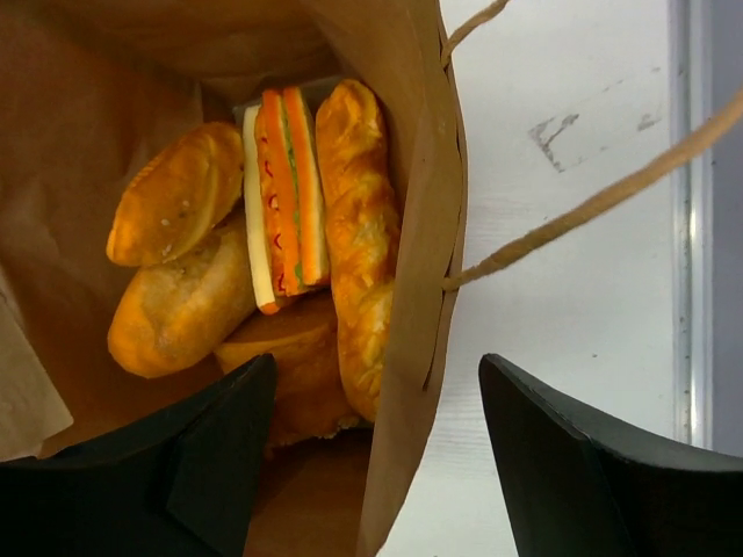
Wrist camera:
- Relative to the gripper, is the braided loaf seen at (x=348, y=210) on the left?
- yes
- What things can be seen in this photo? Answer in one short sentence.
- A brown paper bag with a twisted handle holds several bread-like items and a layered sandwich, on a white surface with black gripper fingers in front.
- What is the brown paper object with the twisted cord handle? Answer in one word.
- Bag
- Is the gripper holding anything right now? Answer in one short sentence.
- No, its black fingers are open with nothing gripped, though one side of the paper bag runs between them.
